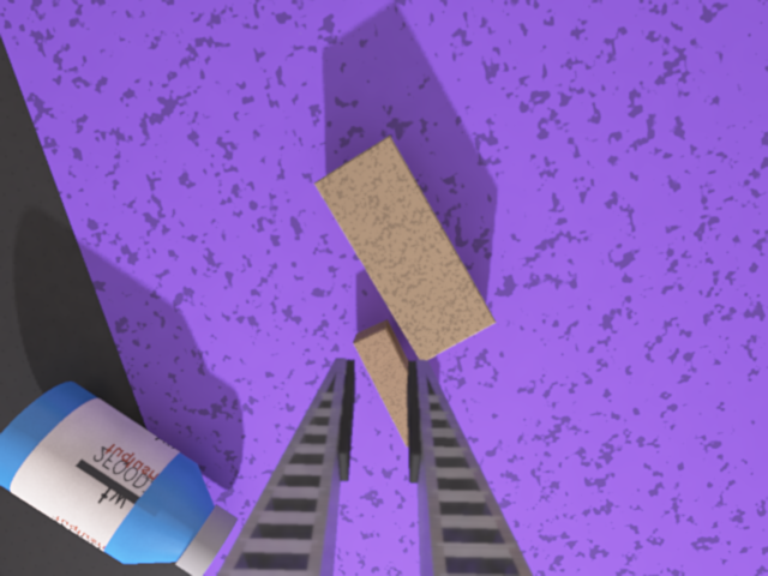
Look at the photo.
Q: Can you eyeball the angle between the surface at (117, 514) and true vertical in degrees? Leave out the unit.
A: 71
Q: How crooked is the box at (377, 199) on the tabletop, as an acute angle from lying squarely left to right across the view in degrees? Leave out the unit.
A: 59
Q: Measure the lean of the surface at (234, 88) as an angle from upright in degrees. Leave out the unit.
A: 90
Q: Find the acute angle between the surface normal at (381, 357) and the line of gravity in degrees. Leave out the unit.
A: 0
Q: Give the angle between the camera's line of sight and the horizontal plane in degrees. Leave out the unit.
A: 79
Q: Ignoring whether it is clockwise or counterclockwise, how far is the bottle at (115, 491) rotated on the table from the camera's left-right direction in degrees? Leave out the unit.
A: 35
